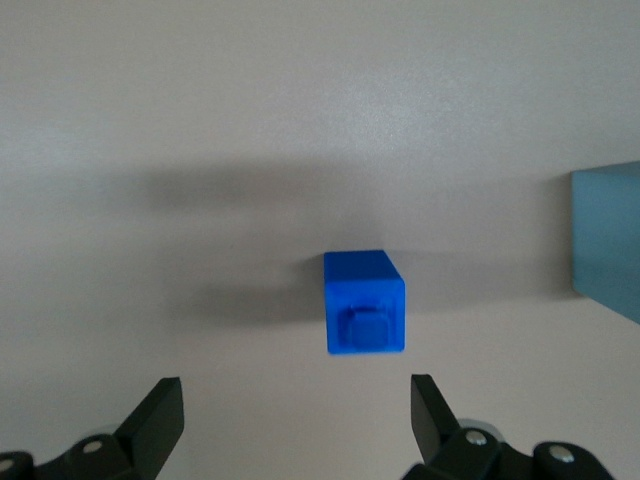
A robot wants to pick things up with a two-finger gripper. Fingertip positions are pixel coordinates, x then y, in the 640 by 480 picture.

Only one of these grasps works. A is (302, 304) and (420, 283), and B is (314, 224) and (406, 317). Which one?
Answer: A

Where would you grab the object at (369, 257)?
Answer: [[307, 307], [415, 300]]

